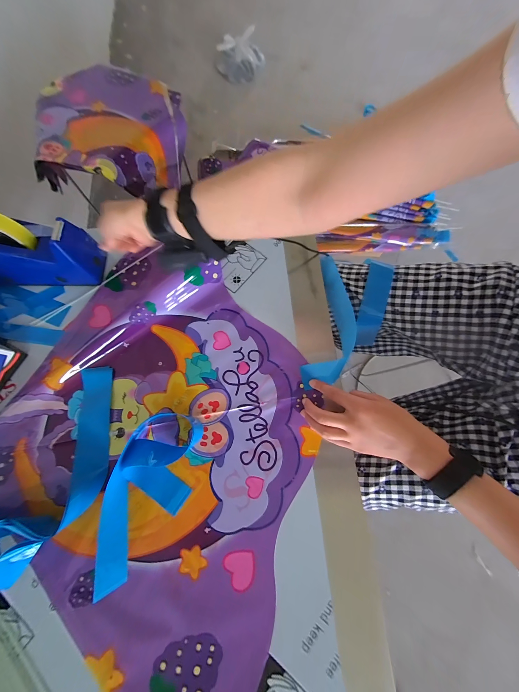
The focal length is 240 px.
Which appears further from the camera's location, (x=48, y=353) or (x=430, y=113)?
(x=48, y=353)

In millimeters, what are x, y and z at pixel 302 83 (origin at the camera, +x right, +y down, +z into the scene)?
(236, -1453, 1338)

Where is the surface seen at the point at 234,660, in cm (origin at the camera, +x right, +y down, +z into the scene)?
(-3.1, 40.0, 30.7)

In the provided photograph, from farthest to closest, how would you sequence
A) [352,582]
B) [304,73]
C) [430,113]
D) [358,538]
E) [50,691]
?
[304,73] > [358,538] > [352,582] > [50,691] > [430,113]

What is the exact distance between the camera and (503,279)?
355mm

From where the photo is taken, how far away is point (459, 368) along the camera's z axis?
0.405m

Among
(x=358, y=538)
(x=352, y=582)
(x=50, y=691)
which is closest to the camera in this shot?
(x=50, y=691)

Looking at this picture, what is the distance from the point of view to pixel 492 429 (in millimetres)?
338

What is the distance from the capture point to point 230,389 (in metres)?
0.384

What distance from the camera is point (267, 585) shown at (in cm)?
32.8

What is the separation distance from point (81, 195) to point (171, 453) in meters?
0.830

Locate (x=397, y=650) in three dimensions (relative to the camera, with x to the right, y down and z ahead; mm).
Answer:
(390, 857, 680)

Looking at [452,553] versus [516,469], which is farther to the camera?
[452,553]

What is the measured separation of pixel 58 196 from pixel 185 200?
72.1 cm

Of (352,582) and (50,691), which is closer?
(50,691)

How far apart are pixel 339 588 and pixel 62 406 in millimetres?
855

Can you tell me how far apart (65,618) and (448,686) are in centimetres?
109.5

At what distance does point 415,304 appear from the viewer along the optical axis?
404 mm

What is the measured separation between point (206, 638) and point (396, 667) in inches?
29.90

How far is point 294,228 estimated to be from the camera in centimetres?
26.1

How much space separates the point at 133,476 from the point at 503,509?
43.9 centimetres

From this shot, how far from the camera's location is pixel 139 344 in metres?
0.400

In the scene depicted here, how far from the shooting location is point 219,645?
12.23 inches
